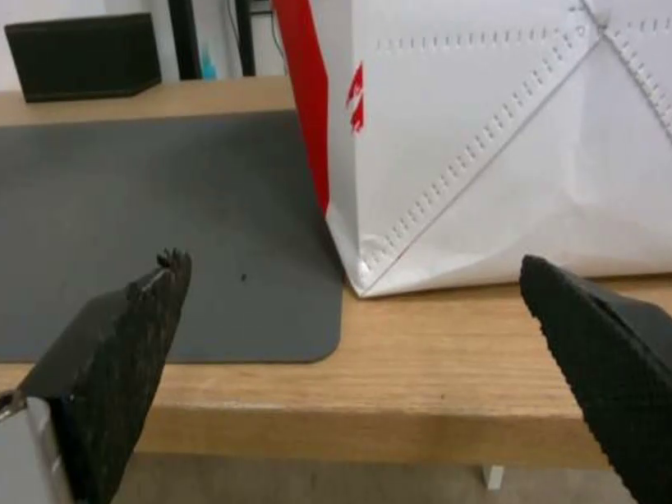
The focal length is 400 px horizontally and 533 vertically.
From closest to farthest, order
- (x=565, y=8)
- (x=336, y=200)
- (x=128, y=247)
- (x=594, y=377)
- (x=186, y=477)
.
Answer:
(x=594, y=377), (x=565, y=8), (x=336, y=200), (x=128, y=247), (x=186, y=477)

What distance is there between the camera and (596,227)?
207 millimetres

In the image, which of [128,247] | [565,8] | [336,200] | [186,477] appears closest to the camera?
[565,8]

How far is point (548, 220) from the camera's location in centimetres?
20.6

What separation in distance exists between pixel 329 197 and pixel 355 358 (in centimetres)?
7.1

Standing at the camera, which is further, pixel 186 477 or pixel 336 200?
pixel 186 477

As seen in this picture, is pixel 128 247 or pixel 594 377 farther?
pixel 128 247

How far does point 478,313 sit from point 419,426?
0.068 metres

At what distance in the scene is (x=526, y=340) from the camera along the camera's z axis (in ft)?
0.679

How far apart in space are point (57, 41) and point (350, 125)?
69.8 centimetres

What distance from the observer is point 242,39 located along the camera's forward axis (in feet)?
4.571

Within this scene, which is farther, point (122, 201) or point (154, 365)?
point (122, 201)

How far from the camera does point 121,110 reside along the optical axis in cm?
61.4

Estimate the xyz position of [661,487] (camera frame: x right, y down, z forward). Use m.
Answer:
(0.064, 0.035, 0.078)

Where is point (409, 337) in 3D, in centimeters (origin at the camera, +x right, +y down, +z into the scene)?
(3.9, 3.4, 21.1)

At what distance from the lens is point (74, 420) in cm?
7.3

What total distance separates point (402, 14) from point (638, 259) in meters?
0.161

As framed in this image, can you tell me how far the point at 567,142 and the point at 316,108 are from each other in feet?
0.409

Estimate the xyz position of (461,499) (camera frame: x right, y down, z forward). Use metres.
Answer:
(0.321, 0.475, 1.009)

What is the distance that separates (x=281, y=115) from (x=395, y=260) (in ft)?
1.183

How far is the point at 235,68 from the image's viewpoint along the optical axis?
1.391m

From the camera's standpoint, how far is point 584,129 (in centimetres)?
19.0

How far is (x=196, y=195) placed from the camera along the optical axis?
0.349 meters
